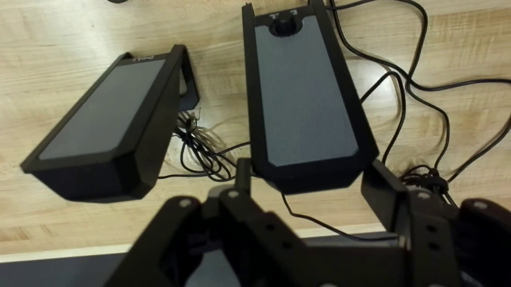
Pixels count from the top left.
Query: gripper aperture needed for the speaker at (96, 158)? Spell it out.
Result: eight centimetres
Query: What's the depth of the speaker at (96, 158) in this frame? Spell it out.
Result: fifteen centimetres
